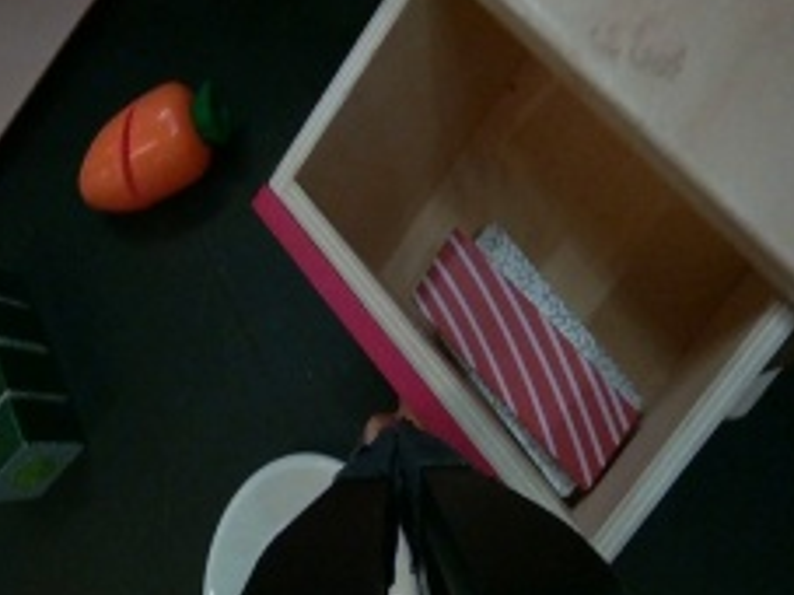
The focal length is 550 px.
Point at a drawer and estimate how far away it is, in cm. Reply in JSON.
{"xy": [442, 120], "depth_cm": 19.7}
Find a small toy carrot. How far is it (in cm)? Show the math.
Location: (162, 141)
Edge pixels: (85, 194), (216, 106)
Size in the image = √((216 − 85)² + (194 − 106)²) = 158 px
Real size ≈ 7.7 cm
Distance = focal length × real size / size in the image = 550 × 7.7 / 158 = 26.8 cm
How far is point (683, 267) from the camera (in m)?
0.201
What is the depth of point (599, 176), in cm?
21.3
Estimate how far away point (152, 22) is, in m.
0.295
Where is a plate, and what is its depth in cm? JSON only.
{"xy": [281, 488], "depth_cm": 24.2}
